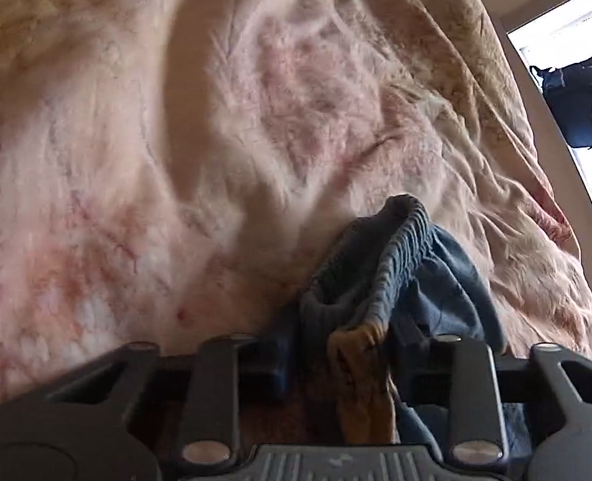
1. Is the surface at (90,288) further away from the camera than the surface at (451,58)?
Options: No | Yes
No
2. Estimate depth: the surface at (253,253).
Options: 46.1in | 23.2in | 5.9in | 11.7in
5.9in
3. Along the viewing direction, how far away is the surface at (543,14)?
Options: 110.6in | 231.1in | 52.9in | 25.3in
52.9in
4. Verify: the surface at (528,266) has smaller depth from the camera than the surface at (319,97).
Options: No | Yes
No
5. Does the surface at (117,257) fall at a range of less than 2.6in from the camera?
Options: No | Yes
No
